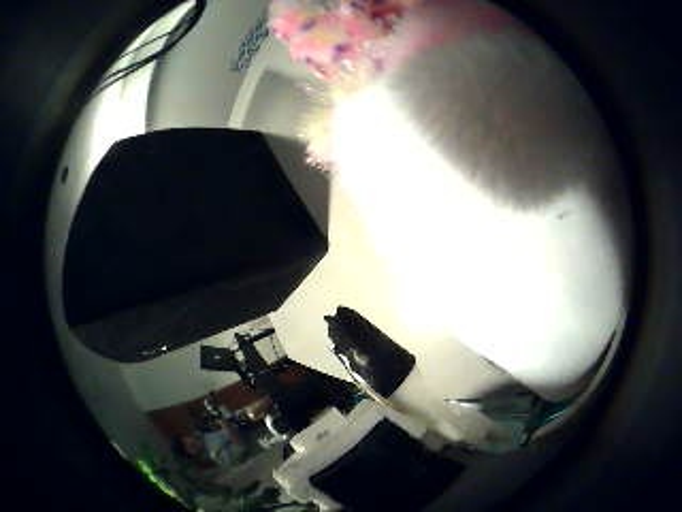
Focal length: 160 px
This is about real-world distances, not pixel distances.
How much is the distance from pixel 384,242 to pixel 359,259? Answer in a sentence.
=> The 3D distance between pixel 384,242 and pixel 359,259 comes to 1.2 inches.
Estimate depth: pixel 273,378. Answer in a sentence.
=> Relative to the camera, pixel 273,378 sits at a depth of 26.6 inches.
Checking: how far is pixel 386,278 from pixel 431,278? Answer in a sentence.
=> Measured in 3D, the distance from pixel 386,278 to pixel 431,278 is 1.4 inches.
